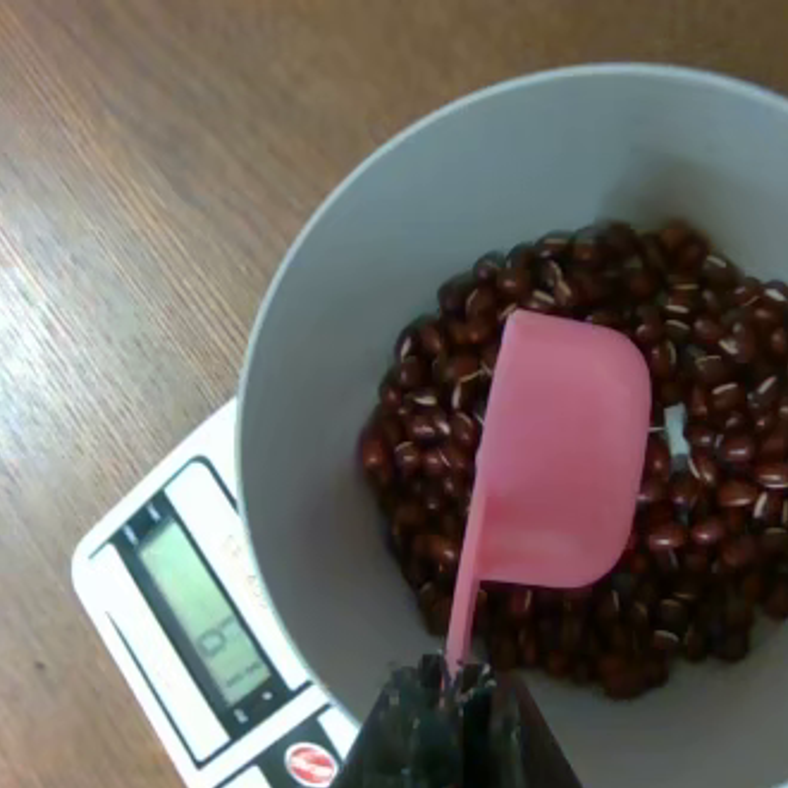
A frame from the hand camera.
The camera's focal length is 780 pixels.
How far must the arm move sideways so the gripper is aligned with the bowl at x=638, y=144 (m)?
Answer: right 0.03m
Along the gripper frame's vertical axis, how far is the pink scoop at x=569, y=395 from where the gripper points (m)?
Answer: up 0.03m
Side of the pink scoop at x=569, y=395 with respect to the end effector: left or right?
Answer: right
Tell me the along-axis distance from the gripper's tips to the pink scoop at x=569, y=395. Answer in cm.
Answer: 3cm
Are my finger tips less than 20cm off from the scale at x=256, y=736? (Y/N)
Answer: Y
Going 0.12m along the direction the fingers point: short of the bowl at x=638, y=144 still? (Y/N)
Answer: N
